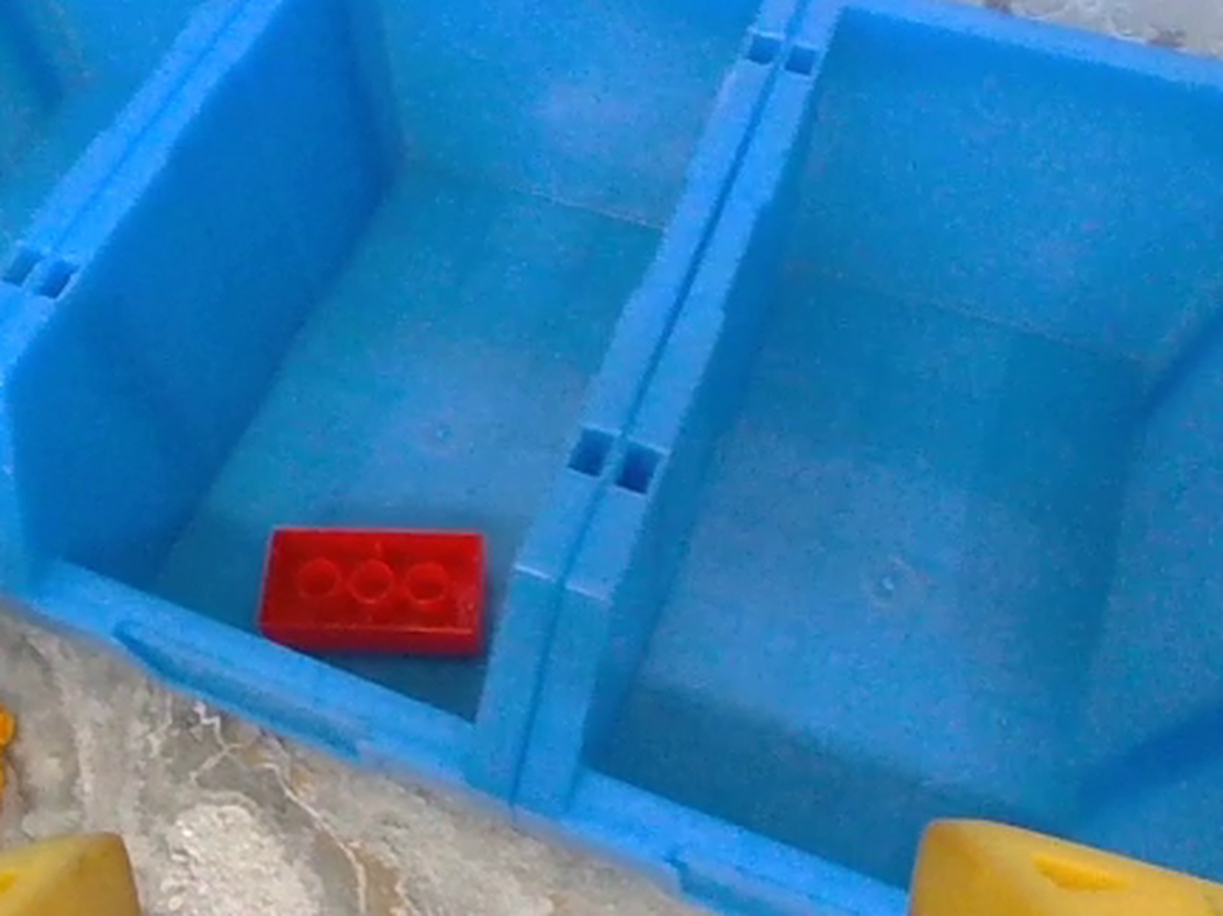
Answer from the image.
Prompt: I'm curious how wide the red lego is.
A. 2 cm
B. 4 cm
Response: B

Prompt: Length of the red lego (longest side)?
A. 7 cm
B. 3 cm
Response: A

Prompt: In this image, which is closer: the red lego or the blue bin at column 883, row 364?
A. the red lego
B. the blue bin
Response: A

